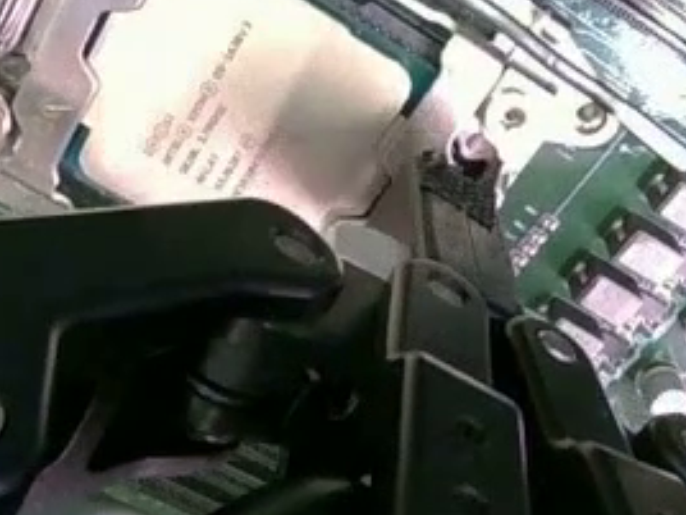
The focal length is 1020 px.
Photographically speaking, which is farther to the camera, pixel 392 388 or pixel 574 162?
pixel 574 162

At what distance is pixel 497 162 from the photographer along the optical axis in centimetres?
16.2

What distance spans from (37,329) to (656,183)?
0.370 ft

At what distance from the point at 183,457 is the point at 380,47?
0.070m

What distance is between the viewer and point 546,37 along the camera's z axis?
0.154 m

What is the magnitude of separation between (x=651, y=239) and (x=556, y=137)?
23 millimetres

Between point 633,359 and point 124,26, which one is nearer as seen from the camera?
point 124,26

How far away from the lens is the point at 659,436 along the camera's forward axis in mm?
118

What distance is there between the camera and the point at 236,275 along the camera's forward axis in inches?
4.15

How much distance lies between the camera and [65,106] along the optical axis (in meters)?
0.157

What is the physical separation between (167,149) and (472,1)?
52 millimetres

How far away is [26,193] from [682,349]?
4.65 inches

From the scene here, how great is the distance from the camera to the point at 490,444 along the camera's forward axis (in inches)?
3.68

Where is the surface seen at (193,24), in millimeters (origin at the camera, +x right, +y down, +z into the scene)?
(-22, -34, 149)

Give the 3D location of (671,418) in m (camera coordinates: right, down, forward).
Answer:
(0.040, 0.020, 0.123)

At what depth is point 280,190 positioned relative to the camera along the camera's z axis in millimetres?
162

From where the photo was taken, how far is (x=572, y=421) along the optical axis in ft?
0.365

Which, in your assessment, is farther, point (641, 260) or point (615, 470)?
point (641, 260)

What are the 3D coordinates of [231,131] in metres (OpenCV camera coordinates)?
(-0.017, -0.019, 0.157)

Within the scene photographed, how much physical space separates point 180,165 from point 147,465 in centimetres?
6.1

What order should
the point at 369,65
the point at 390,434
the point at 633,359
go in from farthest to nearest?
the point at 633,359
the point at 369,65
the point at 390,434

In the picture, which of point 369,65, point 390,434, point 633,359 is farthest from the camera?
point 633,359

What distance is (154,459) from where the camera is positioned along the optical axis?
113 millimetres
